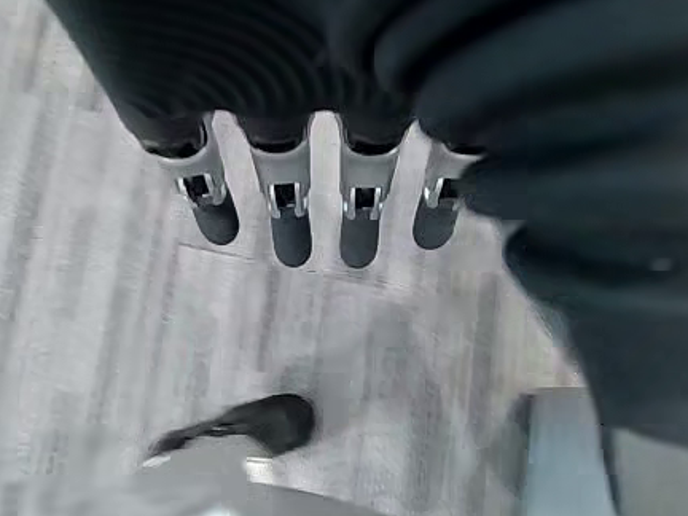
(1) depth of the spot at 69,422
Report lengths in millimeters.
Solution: Its depth is about 490 millimeters.
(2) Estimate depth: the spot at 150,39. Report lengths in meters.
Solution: Approximately 0.080 meters.
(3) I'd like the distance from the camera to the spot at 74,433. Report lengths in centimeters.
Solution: 48.9 centimeters from the camera.
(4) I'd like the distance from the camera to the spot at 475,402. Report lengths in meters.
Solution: Somewhere near 0.596 meters.
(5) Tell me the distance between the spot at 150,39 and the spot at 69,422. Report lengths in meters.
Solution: Around 0.522 meters, point to point.
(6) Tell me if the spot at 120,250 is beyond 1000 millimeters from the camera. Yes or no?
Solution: no
